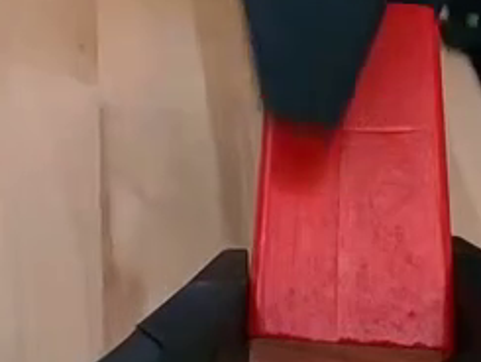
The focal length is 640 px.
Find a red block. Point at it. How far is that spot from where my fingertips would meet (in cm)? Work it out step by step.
Where the fingertips would meet: pixel (325, 288), depth ≈ 11.0 cm
Red block: pixel (350, 217), depth ≈ 8.9 cm
Ahead = object depth - fingertip depth = 8.9 - 11.0 = -2.1 cm
Right of the fingertips ≈ 0.2 cm
Down from the fingertips ≈ -1.3 cm
Distance = √(ahead² + right² + down²) = √((-2.1)² + 0.2² + (-1.3)²) = 2.5 cm
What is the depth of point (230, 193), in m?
0.251
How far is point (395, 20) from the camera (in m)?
0.106
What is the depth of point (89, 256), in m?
0.210
